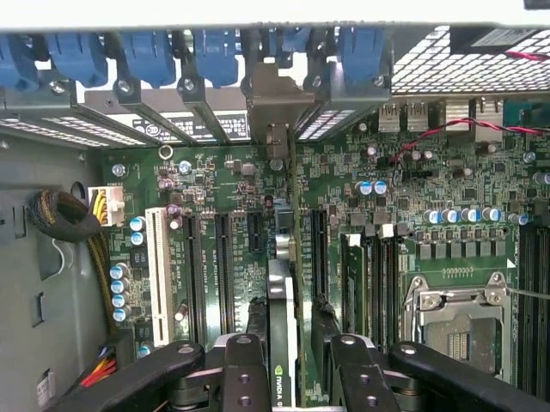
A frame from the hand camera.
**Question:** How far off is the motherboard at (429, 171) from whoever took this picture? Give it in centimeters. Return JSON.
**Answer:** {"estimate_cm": 21.5}

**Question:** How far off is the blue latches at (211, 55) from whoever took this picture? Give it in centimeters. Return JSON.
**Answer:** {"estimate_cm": 9.4}

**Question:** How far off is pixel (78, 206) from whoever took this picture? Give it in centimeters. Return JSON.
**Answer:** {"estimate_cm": 17.9}

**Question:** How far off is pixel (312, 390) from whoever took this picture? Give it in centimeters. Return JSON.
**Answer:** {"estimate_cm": 22.6}

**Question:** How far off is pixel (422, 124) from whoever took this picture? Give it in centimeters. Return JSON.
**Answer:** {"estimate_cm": 20.5}

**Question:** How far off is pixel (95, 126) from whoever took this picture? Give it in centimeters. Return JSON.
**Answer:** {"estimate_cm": 14.1}

